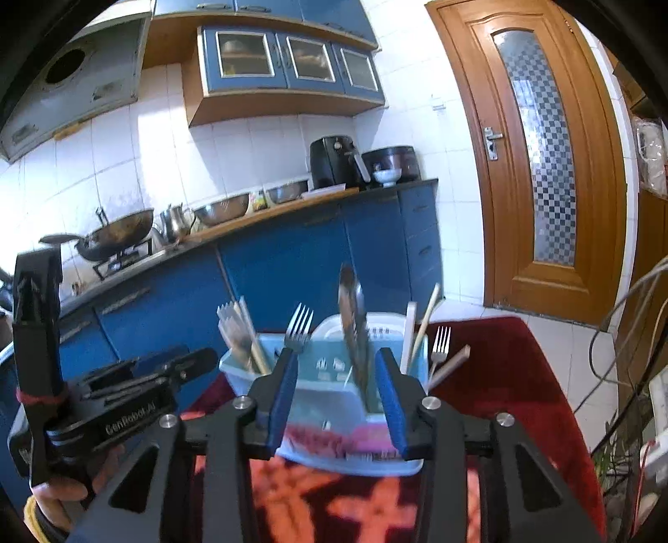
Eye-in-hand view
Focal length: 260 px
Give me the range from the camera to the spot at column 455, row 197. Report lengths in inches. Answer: 51.3 inches or so.
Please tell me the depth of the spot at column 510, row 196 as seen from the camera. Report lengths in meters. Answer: It's 1.052 meters away.
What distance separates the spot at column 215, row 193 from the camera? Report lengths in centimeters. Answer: 104.8 centimeters or so.
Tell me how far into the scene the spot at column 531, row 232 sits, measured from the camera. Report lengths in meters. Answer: The camera is 1.046 meters from the spot at column 531, row 232.
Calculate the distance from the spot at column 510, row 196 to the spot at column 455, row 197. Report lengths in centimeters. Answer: Around 34.1 centimeters.
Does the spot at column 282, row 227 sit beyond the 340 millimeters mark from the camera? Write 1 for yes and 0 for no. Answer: 1
